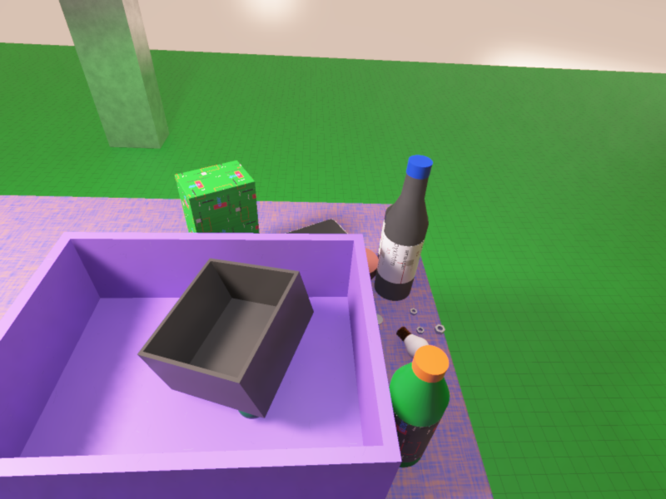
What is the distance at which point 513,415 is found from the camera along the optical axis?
1429mm

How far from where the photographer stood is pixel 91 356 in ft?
1.71

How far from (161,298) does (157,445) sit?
22.3 cm

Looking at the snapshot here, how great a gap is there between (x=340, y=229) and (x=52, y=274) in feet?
1.45

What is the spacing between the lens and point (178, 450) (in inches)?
17.27

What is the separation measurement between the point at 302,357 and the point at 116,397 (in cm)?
23.1

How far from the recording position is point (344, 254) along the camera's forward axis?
1.841 ft

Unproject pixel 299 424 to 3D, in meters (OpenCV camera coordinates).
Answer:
(-0.040, 0.207, 0.467)

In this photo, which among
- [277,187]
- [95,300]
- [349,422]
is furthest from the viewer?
[277,187]

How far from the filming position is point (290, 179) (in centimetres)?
254.0

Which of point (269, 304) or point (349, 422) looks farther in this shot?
point (269, 304)

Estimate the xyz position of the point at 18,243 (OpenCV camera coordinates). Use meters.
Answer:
(-0.539, -0.011, 0.677)

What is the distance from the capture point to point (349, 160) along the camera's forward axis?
2.77 meters

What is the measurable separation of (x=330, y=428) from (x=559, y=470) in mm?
1230

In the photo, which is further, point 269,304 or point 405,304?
point 405,304

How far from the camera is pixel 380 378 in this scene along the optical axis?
38.8 centimetres

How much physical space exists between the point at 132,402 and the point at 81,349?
11.9cm

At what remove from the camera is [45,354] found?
18.38 inches

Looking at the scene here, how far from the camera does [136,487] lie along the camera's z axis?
339 mm

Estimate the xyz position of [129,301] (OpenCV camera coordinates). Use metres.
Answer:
(-0.305, 0.078, 0.591)

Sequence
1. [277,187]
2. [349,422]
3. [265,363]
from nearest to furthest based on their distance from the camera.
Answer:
[265,363] < [349,422] < [277,187]

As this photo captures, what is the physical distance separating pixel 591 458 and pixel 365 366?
1.35 metres
